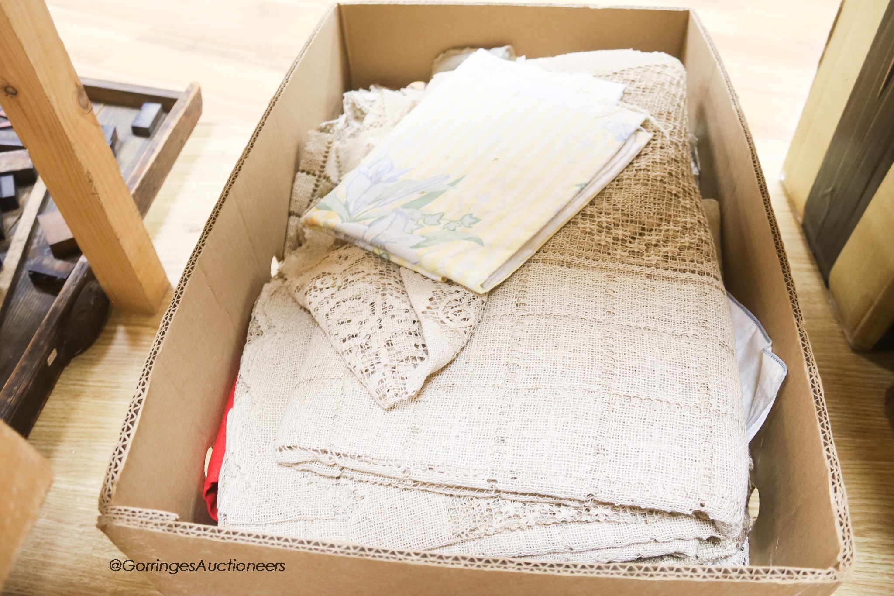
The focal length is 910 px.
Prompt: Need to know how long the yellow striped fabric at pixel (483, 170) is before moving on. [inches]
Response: Best guess, 10.9 in.

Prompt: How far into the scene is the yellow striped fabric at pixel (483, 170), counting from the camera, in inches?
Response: That's 29.7 in.

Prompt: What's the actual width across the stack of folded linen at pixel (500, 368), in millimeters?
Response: I'd say 361 mm.

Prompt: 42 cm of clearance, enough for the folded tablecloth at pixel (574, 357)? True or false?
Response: True

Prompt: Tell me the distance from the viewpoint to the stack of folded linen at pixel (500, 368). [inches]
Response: Somewhere near 25.4 in.

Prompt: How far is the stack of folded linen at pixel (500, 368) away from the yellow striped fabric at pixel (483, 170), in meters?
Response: Roughly 0.190 m.

